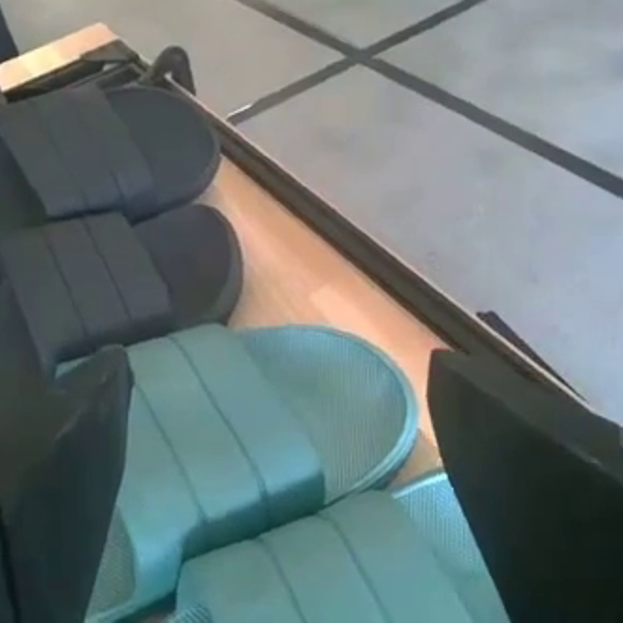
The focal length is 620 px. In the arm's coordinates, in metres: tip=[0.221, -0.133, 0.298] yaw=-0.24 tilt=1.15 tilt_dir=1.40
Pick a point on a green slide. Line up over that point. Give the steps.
Green slide: at (247, 416)
Where the gripper would land: (312, 592)
Offset right in the picture ≈ -0.018 m
Offset up in the picture ≈ 0.062 m
Picture right, in the arm's axes = (cos(yaw), sin(yaw)) = (cos(-0.24), sin(-0.24)) = (0.971, -0.238)
Picture up, in the arm's axes = (-sin(yaw), cos(yaw)) = (0.238, 0.971)
Move = offset right · picture right + offset up · picture up = -0.018 · (0.971, -0.238) + 0.062 · (0.238, 0.971) = (-0.003, 0.064) m
Target = tip + move = (0.221, -0.133) + (-0.003, 0.064) = (0.218, -0.069) m
Distance to move = √((-0.003)² + 0.064²) = 0.064 m
Lined up before moving (within 0.02 m)? 0.064 ≥ 0.02, so no
